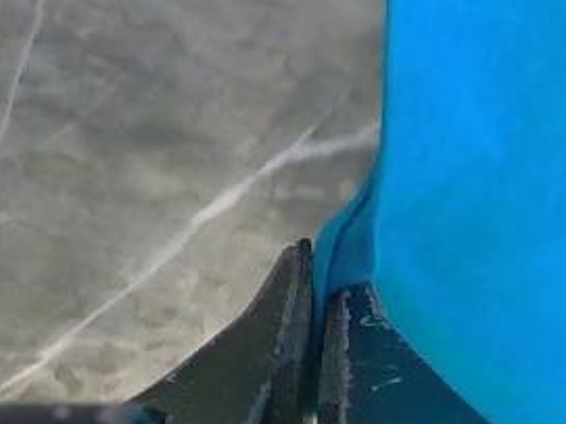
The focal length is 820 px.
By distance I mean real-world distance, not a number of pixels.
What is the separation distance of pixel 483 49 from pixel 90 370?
114 mm

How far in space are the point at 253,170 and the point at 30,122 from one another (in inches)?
1.83

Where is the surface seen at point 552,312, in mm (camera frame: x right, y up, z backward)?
(62, -23, -184)

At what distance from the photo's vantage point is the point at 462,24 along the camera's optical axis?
0.532 ft

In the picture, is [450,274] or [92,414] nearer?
[92,414]

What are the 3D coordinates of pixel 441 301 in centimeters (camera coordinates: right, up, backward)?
(3.6, -2.0, -18.3)

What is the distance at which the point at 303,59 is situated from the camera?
6.58 inches

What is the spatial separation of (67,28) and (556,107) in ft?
0.332

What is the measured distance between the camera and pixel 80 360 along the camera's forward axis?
0.193 m

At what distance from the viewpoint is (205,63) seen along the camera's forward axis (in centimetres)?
16.7

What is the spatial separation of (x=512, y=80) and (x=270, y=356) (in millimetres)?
96

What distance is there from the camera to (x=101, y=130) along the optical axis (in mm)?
172

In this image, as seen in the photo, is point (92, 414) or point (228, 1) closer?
point (92, 414)

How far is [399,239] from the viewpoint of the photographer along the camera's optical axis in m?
0.178

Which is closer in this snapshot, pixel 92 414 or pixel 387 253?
pixel 92 414

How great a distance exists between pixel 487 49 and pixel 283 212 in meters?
0.056

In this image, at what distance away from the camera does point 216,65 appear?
0.549 ft

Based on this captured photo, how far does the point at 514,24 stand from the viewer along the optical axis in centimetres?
16.2

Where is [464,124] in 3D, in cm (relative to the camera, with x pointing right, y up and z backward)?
(3.8, 1.9, -16.9)

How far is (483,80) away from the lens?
0.166 m

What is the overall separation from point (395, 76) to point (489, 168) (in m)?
0.029
